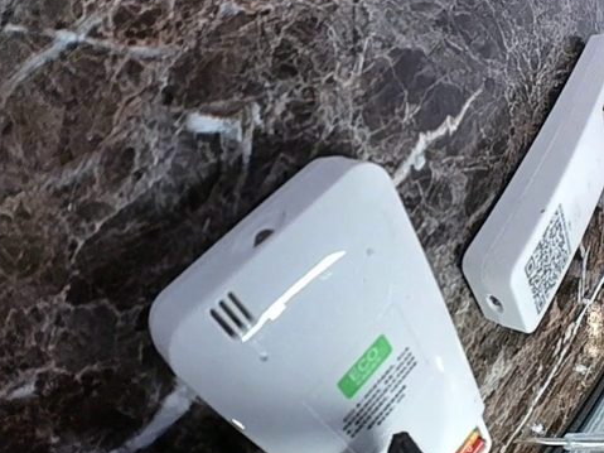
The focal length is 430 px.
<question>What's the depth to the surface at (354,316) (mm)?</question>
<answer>Approximately 83 mm.</answer>
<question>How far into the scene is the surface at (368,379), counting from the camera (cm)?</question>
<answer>Approximately 8.9 cm.</answer>
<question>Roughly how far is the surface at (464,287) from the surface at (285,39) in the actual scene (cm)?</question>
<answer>Approximately 9.5 cm.</answer>
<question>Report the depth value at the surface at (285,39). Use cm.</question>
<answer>Approximately 8.4 cm.</answer>
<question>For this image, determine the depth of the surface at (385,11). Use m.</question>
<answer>Approximately 0.097 m.</answer>
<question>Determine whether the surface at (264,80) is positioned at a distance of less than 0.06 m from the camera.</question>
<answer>No.</answer>
